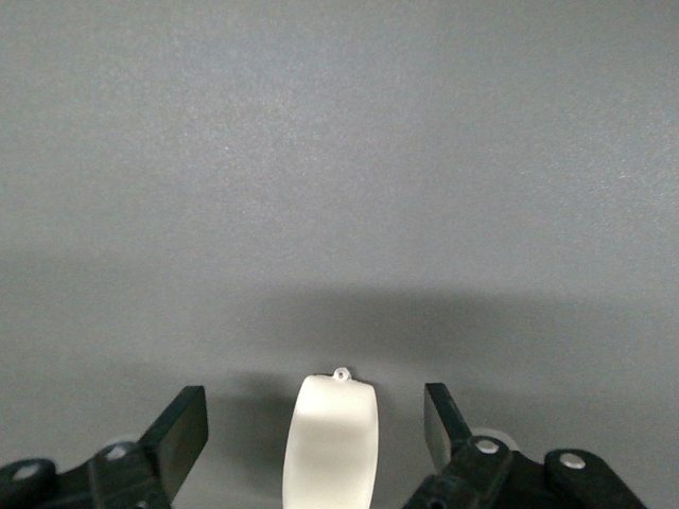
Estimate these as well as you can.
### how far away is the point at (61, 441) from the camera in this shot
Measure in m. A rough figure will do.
0.20

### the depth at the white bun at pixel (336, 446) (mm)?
161

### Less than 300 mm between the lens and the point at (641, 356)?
Yes.

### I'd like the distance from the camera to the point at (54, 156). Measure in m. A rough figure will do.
0.18

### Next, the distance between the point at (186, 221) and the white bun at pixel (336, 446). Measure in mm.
117

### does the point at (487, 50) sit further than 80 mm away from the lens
Yes.

